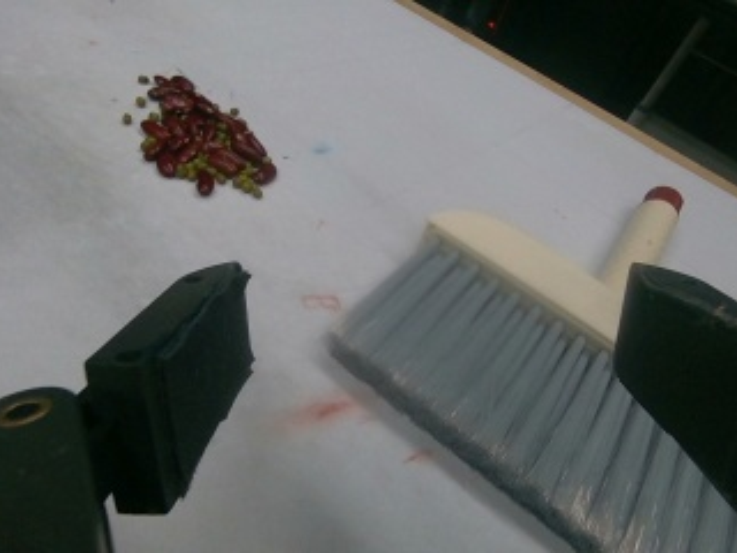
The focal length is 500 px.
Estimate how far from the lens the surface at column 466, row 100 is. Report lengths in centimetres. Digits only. 36.3
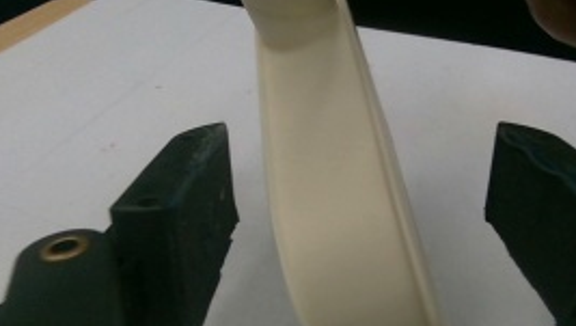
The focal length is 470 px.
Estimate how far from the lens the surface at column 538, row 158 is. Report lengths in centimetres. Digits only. 8.6
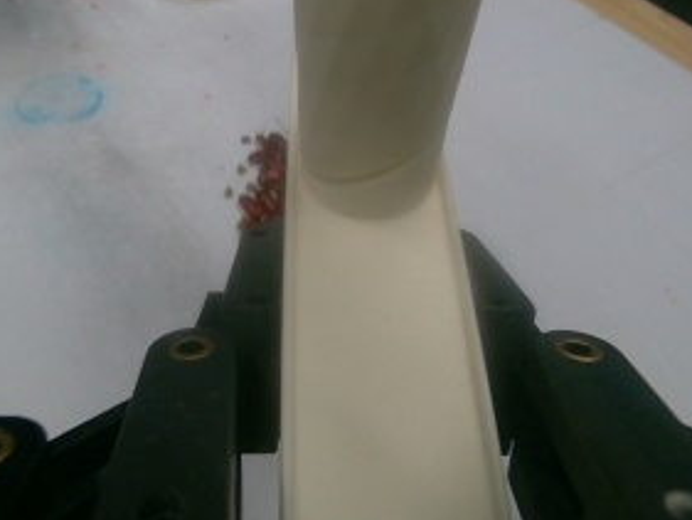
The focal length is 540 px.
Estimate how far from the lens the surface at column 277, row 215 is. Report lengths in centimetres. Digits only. 26.9
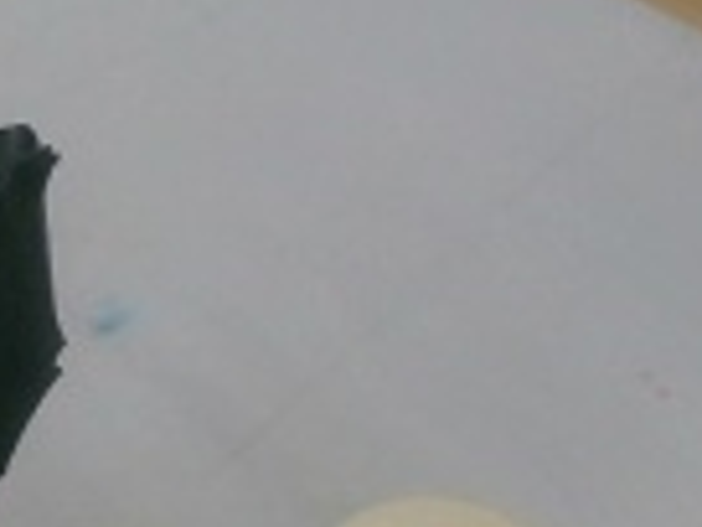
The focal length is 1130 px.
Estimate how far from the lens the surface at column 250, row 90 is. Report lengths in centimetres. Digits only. 34.7
